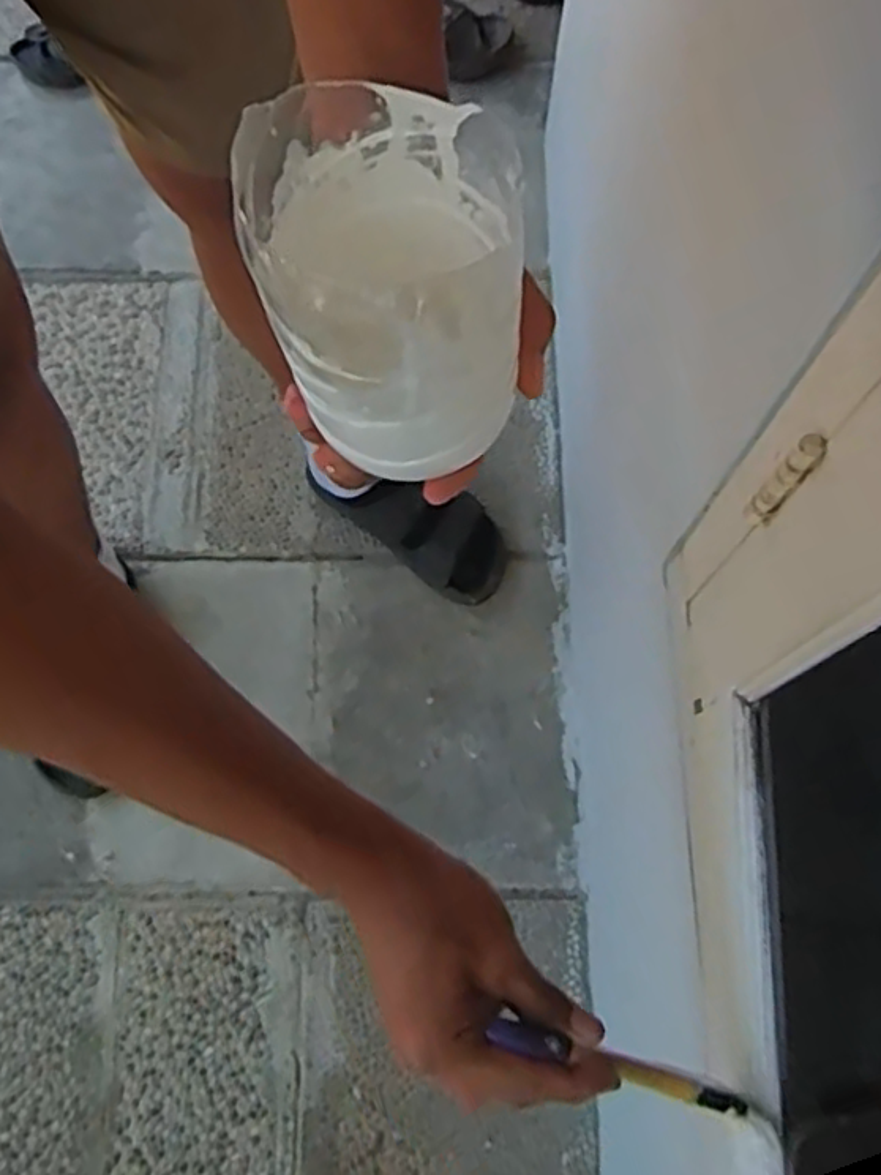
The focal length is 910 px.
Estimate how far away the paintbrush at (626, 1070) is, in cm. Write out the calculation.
Edge pixels: (488, 1026), (747, 1113)
Physical size across the line of sight ≈ 12.8 cm
Size in pixels = √((747 − 488)² + (1113 − 1026)²) = 273 px
Depth = focal length × physical size ÷ size in pixels = 910 × 12.8 ÷ 273 = 42.7 cm
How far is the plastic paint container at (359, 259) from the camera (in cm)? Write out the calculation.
Edge pixels: (376, 83), (376, 479)
Physical size across the line of sight ≈ 13.8 cm
Size in pixels = 479 − 83 = 396 px
Depth = focal length × physical size ÷ size in pixels = 910 × 13.8 ÷ 396 = 31.7 cm
